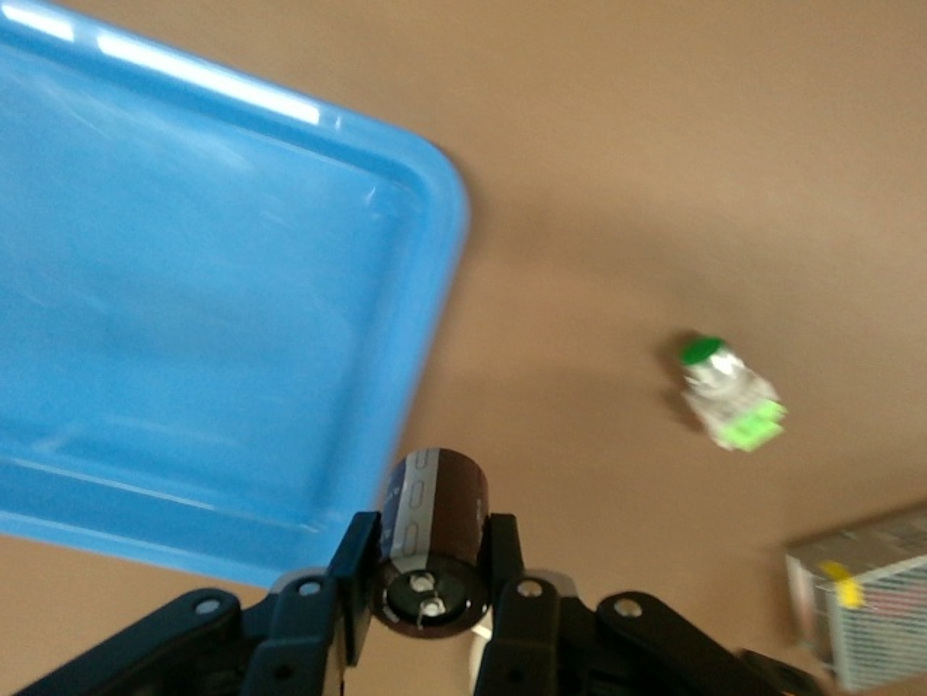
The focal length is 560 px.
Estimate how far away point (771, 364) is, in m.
0.331
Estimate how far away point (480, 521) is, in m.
0.148
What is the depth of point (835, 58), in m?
0.276
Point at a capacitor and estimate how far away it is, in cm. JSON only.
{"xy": [429, 587], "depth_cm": 13.2}
